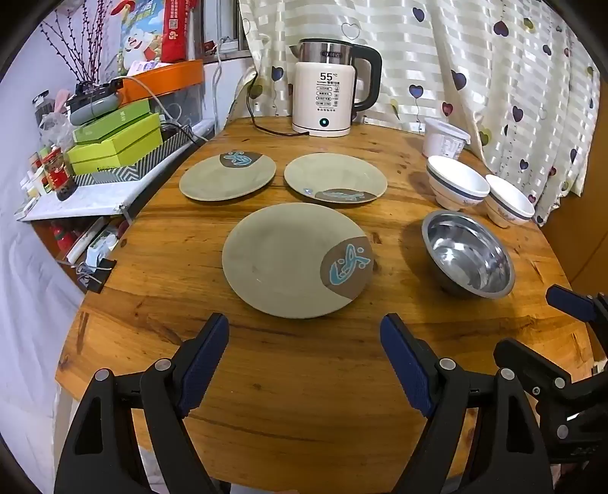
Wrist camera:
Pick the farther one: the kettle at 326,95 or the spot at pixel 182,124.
The spot at pixel 182,124

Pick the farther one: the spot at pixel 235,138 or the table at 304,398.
The spot at pixel 235,138

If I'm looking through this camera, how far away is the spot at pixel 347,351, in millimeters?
177 millimeters

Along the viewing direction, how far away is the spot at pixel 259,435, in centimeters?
12.9 centimeters

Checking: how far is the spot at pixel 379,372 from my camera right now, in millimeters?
164 millimeters

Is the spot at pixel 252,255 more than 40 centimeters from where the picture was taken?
No

